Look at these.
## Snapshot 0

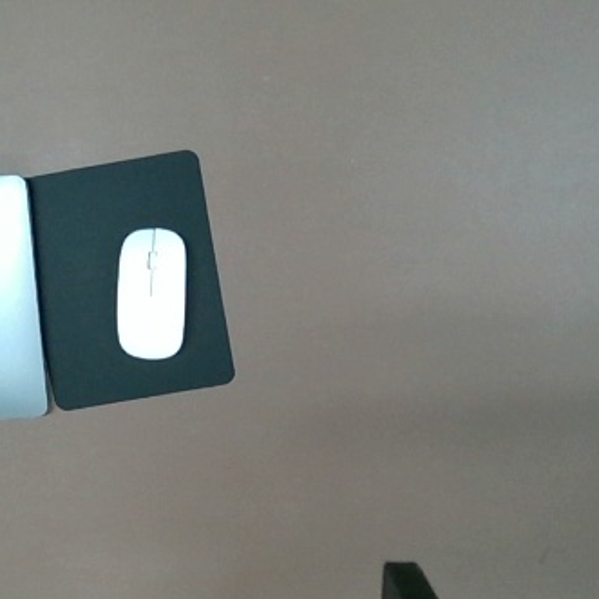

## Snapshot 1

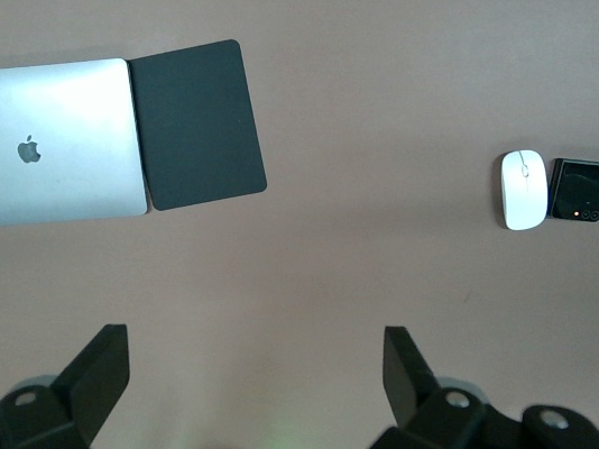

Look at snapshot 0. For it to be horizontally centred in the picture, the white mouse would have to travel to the right.
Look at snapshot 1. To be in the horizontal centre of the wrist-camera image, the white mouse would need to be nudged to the left.
